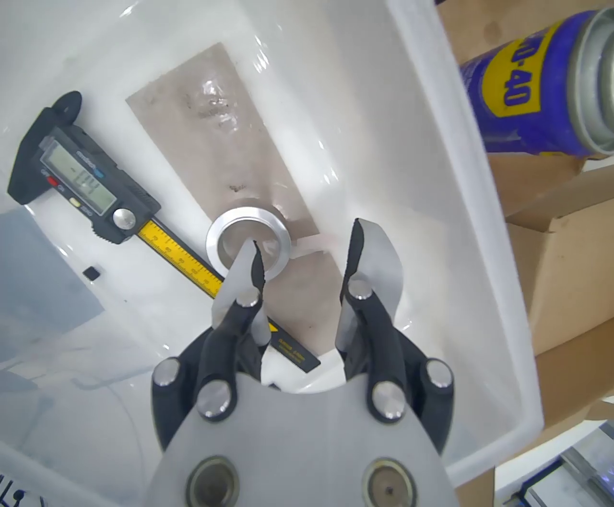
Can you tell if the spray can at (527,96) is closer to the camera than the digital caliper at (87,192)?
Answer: Yes
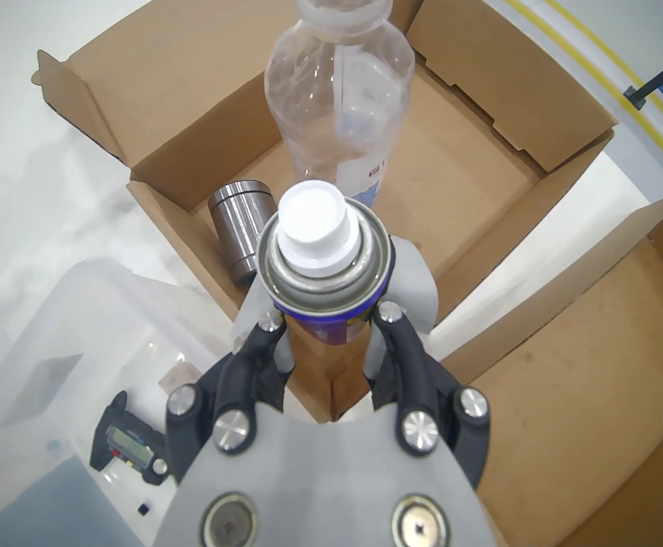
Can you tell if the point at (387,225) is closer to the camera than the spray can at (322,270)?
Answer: No
